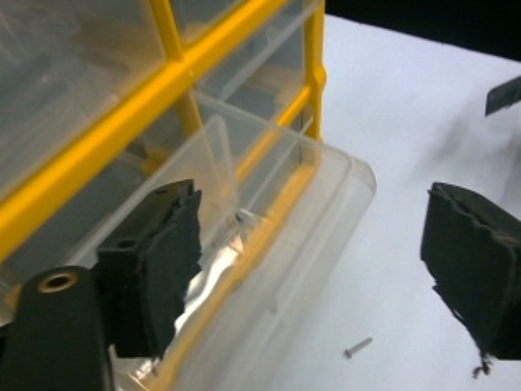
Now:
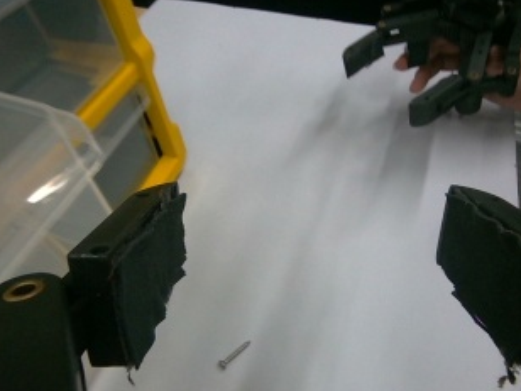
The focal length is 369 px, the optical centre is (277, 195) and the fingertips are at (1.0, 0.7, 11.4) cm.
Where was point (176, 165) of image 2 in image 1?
[313, 172]
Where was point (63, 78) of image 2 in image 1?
[249, 93]
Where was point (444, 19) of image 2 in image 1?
out of view
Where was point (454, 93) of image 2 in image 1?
out of view
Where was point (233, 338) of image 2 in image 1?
[357, 332]
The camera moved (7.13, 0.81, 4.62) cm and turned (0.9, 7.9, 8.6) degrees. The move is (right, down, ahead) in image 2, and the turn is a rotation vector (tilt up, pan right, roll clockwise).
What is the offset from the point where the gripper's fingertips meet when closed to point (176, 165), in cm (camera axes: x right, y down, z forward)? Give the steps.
Match in image 1: (313, 172)
Lens distortion: small
Without the rotation = (313, 172) rotated by (-0.9, -7.9, -8.6) degrees = (259, 177)
Shift in x = 259 - 176 = 83 px
Pixels from centre = 259 - 277 = -18 px
Depth = (focal length * move right - pixels from centre * move ahead) / shift = (369 * 7.13 - (-18) * 4.62) / 83 = (2630.97 - (-83.16)) / 83 = 2714.13 / 83 = 32.7 cm
Right of the camera = (x - centre x) * depth / focal length = (176 - 277) * 32.7 / 369 = -9.0 cm
Down from the camera = (y - centre y) * depth / focal length = (165 - 195) * 32.7 / 369 = -2.7 cm
Offset = (right, down, depth) - fingertips = (-9.0, -2.7, 32.7) - (1.0, 0.7, 11.4) = (-10.0, -3.4, 21.3) cm
Is that point where the fingertips would close? no
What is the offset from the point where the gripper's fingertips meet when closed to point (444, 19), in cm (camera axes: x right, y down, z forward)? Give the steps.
Match in image 1: out of view, so can't triangulate
Depth by eye: about 29.2 cm
Right of the camera: about 13.3 cm
Down from the camera: about -14.1 cm
Offset = (right, down, depth) - fingertips = (13.3, -14.1, 29.2) - (1.0, 0.7, 11.4) = (12.3, -14.8, 17.8) cm
Is that point where the fingertips would close? no
